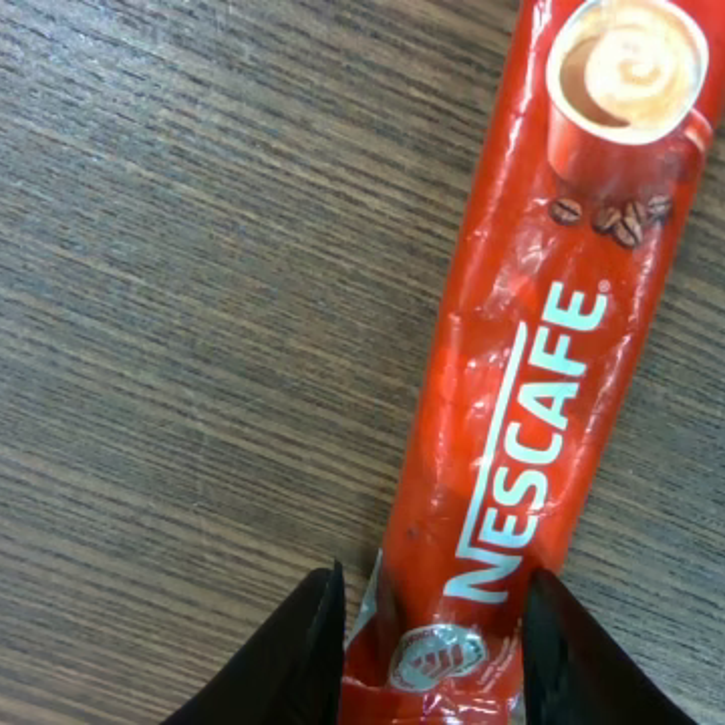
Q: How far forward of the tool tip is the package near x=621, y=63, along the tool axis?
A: 11mm
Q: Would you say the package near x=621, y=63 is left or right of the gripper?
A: right
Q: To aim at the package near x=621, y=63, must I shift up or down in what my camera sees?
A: up
